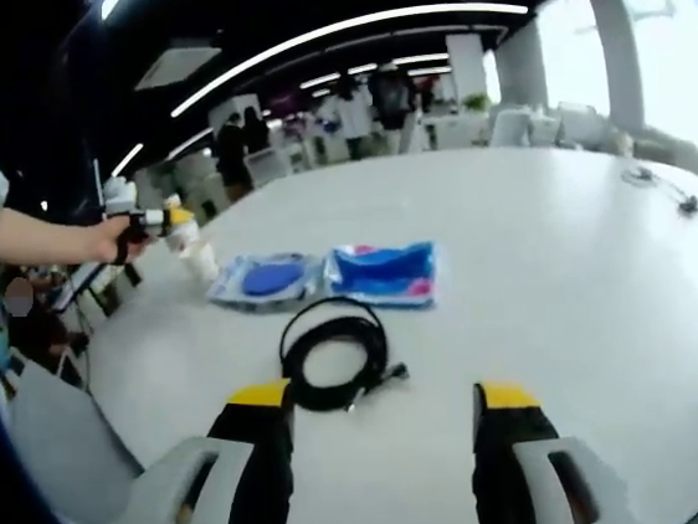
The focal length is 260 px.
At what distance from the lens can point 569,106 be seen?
3.879 feet

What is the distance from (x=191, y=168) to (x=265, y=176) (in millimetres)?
2535

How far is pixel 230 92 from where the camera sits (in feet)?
12.68

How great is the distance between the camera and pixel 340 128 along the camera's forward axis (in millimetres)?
2646

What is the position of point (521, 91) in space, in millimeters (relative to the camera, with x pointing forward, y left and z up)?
(3344, -3068, 3266)

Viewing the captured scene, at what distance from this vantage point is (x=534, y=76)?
2698 mm

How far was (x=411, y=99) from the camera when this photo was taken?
7.404ft

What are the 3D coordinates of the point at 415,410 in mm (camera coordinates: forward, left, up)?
(172, -48, -113)

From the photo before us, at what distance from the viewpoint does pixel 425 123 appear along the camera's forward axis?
262.5 cm

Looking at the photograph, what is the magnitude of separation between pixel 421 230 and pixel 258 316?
0.28m

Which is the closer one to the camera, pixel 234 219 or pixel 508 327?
pixel 508 327

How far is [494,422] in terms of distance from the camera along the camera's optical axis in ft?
0.21

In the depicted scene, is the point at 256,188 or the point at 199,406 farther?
the point at 256,188

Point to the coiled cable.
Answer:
(334, 354)

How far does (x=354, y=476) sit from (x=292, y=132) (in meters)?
3.83

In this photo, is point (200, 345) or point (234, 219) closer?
point (200, 345)

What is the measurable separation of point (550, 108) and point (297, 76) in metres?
4.58

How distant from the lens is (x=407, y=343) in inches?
9.08
